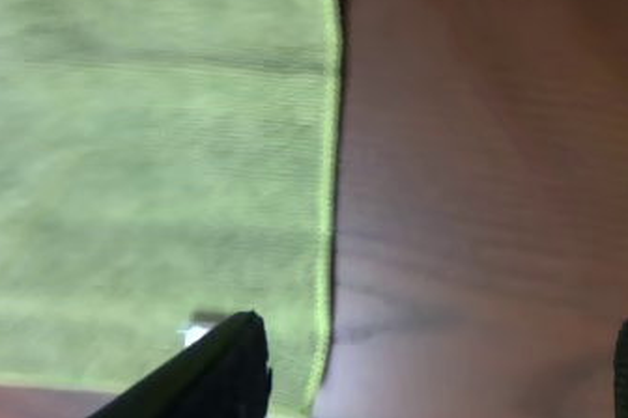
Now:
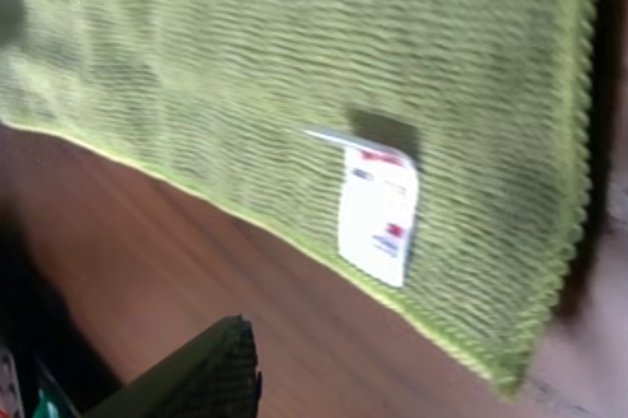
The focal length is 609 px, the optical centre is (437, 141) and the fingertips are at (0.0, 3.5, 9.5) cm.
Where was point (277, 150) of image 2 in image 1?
[125, 342]
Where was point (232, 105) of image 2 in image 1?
[77, 319]
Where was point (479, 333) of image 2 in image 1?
[285, 396]
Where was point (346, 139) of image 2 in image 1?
[189, 329]
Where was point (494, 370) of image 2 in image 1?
[294, 414]
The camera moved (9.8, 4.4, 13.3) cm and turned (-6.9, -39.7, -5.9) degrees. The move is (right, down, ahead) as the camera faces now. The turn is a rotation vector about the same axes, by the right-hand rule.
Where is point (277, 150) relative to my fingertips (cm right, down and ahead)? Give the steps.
Same point in image 1: (125, 342)
Lens distortion: small
With the camera's turn undone = (125, 342) rotated by (6.9, 39.7, 5.9) degrees = (562, 238)
Disparity in x = 562 - 277 = 285 px
Pixels from centre = 562 - 437 = 125 px
Depth = (focal length * move right - pixels from centre * move ahead) / disparity = (609 * 9.8 - 125 * 13.3) / 285 = (5968.2 - 1662.5) / 285 = 4305.7 / 285 = 15.1 cm
Right of the camera = (x - centre x) * depth / focal length = (277 - 437) * 15.1 / 609 = -4.0 cm
Down from the camera = (y - centre y) * depth / focal length = (150 - 141) * 15.1 / 609 = 0.2 cm
Offset = (right, down, depth) - fingertips = (-4.0, 0.2, 15.1) - (0.0, 3.5, 9.5) = (-4.0, -3.3, 5.6) cm
Would the fingertips close on that exact spot? no
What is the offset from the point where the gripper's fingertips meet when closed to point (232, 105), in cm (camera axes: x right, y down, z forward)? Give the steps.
Same point in image 1: (77, 319)
Lens distortion: small
With the camera's turn undone = (77, 319) rotated by (6.9, 39.7, 5.9) degrees = (527, 210)
Disparity in x = 527 - 232 = 295 px
Pixels from centre = 527 - 437 = 90 px
Depth = (focal length * move right - pixels from centre * move ahead) / disparity = (609 * 9.8 - 90 * 13.3) / 295 = (5968.2 - 1197) / 295 = 4771.2 / 295 = 16.2 cm
Right of the camera = (x - centre x) * depth / focal length = (232 - 437) * 16.2 / 609 = -5.5 cm
Down from the camera = (y - centre y) * depth / focal length = (105 - 141) * 16.2 / 609 = -1.0 cm
Offset = (right, down, depth) - fingertips = (-5.5, -1.0, 16.2) - (0.0, 3.5, 9.5) = (-5.5, -4.5, 6.7) cm
Would the fingertips close on that exact spot? no
